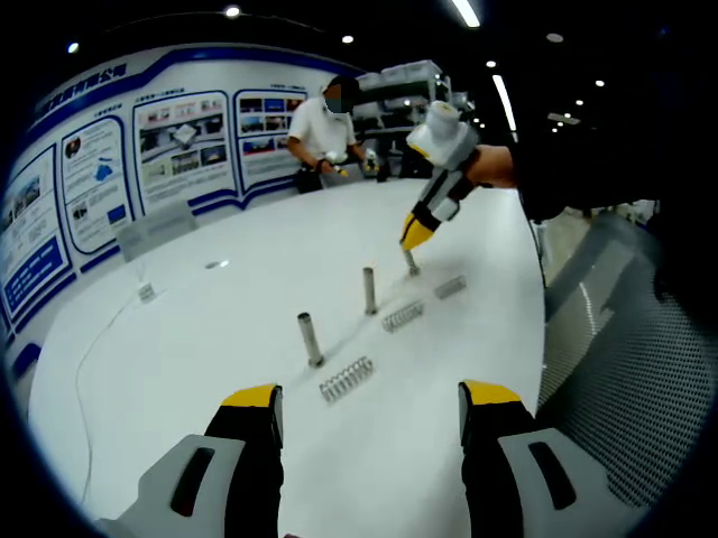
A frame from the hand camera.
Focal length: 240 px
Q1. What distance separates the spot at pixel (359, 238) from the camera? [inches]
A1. around 20.8 inches

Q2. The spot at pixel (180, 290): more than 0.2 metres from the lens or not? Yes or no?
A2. yes

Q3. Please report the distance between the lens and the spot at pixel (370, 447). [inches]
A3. around 5.5 inches

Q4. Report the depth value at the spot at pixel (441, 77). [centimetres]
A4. around 177.3 centimetres

